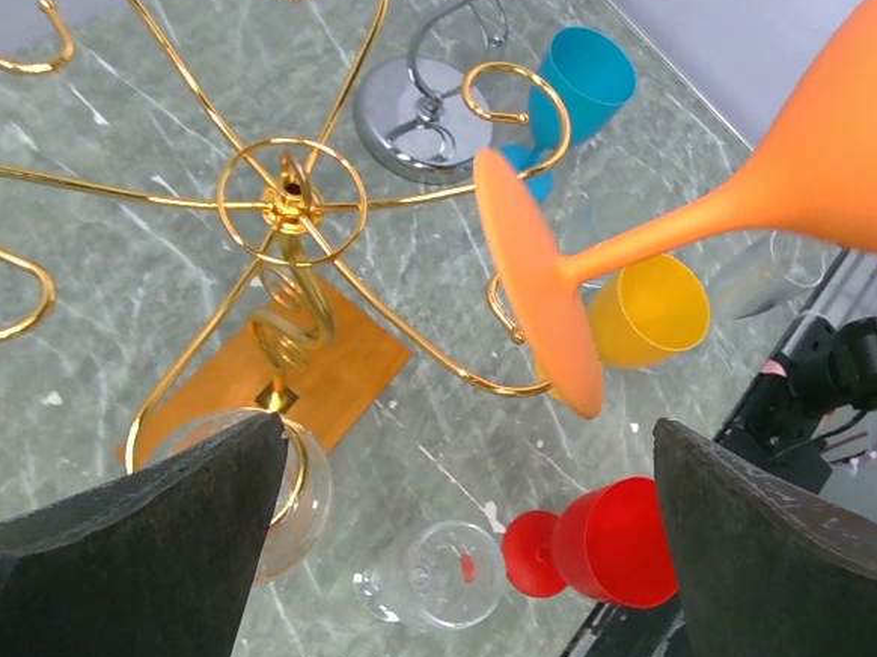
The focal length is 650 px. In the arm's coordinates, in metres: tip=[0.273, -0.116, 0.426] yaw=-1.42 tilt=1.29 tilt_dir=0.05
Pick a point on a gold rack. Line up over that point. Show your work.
Gold rack: at (291, 204)
Going straight down, the gripper lands at: (319, 564)
Offset right in the picture ≈ -0.047 m
Offset up in the picture ≈ 0.107 m
Picture right, in the arm's axes = (cos(yaw), sin(yaw)) = (cos(-1.42), sin(-1.42)) = (0.150, -0.989)
Picture up, in the arm's axes = (-sin(yaw), cos(yaw)) = (0.989, 0.150)
Move = offset right × picture right + offset up × picture up = -0.047 × (0.150, -0.989) + 0.107 × (0.989, 0.150) = (0.099, 0.063) m
Target = tip + move = (0.273, -0.116) + (0.099, 0.063) = (0.372, -0.053) m
Distance to move = √(0.099² + 0.063²) = 0.117 m
Lined up already (within 0.02 m)? 0.117 ≥ 0.02, so no
